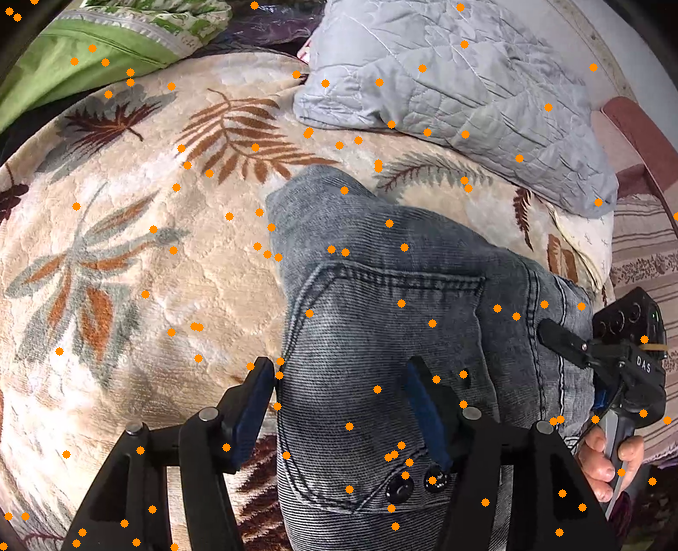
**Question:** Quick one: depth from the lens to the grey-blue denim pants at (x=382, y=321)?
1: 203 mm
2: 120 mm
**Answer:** 2

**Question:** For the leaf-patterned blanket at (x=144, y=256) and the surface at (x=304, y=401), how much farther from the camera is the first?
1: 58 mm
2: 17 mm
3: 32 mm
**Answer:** 3

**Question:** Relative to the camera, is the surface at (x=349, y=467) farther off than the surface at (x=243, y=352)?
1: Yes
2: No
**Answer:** 2

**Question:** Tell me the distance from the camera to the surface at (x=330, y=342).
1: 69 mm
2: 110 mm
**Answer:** 2

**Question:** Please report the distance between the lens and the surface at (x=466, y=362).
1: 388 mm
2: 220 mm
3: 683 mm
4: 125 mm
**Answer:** 4

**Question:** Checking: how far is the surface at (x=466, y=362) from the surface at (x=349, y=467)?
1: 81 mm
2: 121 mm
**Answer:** 1

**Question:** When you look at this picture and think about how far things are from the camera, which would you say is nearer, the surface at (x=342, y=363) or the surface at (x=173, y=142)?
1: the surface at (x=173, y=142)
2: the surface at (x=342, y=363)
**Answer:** 2

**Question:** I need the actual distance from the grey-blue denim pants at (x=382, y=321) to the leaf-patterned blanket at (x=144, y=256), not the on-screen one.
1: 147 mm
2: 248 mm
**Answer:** 1

